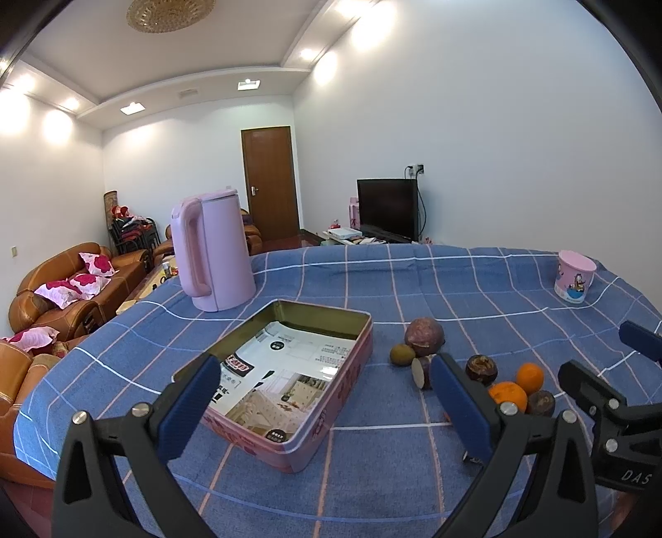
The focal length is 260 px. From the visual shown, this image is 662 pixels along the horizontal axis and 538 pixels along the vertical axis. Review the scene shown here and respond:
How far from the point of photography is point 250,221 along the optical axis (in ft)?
11.670

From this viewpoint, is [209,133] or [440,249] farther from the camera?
[209,133]

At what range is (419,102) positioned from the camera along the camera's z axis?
1.373 metres

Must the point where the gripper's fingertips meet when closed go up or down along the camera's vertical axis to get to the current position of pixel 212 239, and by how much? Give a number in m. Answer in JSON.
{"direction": "up", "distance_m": 0.109}

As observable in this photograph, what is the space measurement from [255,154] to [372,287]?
4.180 meters

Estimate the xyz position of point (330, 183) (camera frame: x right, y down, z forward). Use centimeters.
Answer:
(9.1, -127.8, 309.6)

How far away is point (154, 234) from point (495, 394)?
4347mm

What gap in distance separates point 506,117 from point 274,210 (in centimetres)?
387.1

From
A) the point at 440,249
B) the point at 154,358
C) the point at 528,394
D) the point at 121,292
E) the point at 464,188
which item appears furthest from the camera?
the point at 121,292

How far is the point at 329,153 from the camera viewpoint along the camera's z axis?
289.1 cm

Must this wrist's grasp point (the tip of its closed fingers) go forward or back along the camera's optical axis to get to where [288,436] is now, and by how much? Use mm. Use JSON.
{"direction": "forward", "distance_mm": 65}

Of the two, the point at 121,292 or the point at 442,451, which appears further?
the point at 121,292

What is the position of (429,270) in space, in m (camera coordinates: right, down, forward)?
(0.209, -0.025, 0.469)

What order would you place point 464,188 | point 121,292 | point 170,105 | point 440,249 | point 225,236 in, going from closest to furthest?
1. point 225,236
2. point 440,249
3. point 464,188
4. point 121,292
5. point 170,105

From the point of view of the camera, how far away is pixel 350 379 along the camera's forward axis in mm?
237

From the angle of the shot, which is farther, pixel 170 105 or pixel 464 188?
pixel 170 105

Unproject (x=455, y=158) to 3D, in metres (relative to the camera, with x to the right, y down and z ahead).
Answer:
(0.824, -0.778, 1.292)

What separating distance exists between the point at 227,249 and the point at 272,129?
4298mm

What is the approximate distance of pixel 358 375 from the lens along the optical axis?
26.5 cm

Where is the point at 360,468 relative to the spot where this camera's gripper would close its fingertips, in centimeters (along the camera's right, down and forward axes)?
(3.0, 11.3, 3.0)

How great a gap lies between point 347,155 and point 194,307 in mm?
2573

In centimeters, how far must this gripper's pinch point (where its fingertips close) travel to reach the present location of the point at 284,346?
21.0

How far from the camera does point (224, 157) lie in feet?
11.865

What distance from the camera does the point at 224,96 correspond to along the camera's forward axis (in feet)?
10.464

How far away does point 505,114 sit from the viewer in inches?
33.14

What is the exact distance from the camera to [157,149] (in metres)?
3.106

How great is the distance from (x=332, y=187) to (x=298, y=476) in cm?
321.4
